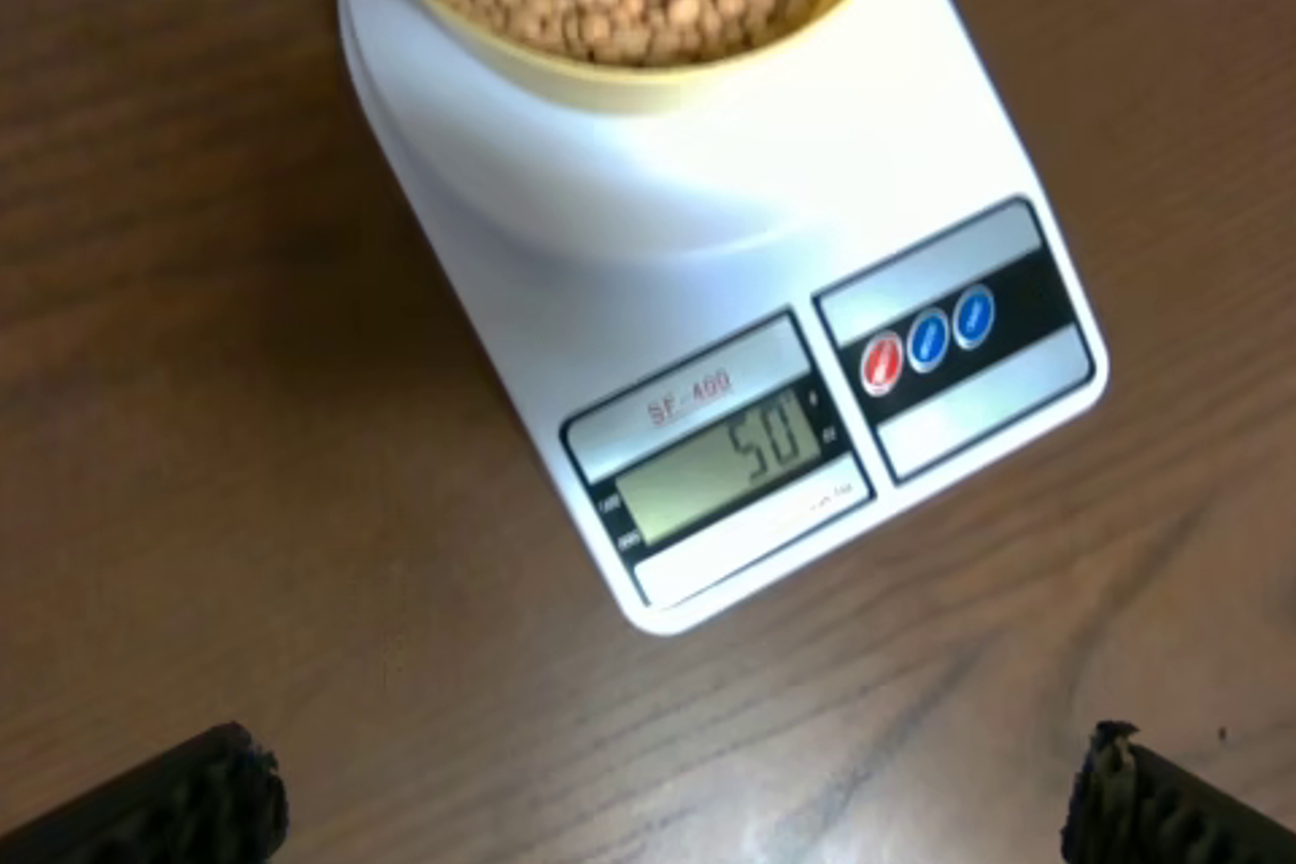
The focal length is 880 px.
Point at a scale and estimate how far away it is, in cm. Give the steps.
Position in the image: (762, 274)
Edge pixels: (476, 332), (983, 71)
Span in pixels = √((983 − 476)² + (332 − 71)²) = 570 px
True span ≈ 15.1 cm
Depth = focal length × true span ÷ span in pixels = 880 × 15.1 ÷ 570 = 23.3 cm
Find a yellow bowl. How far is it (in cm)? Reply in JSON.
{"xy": [592, 87], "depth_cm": 17.1}
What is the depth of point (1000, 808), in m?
0.252
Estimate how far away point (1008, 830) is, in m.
0.252
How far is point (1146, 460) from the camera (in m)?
0.261
